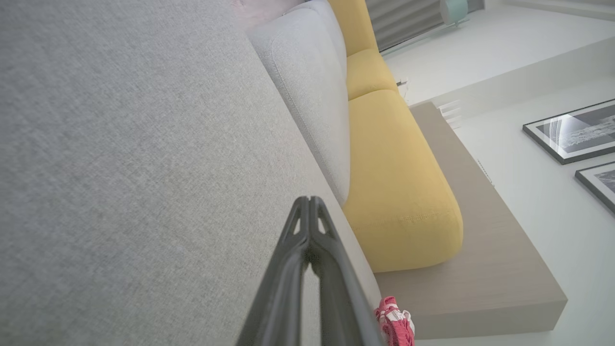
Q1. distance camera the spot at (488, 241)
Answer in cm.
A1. Somewhere near 85.5 cm.

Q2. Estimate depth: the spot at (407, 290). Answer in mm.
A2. Maybe 864 mm.

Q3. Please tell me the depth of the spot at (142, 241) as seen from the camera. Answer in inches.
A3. Maybe 5.3 in.

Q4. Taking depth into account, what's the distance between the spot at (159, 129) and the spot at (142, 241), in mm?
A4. Best guess: 76 mm.

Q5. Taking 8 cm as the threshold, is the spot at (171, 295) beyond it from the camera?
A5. Yes

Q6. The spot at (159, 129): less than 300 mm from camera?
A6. Yes

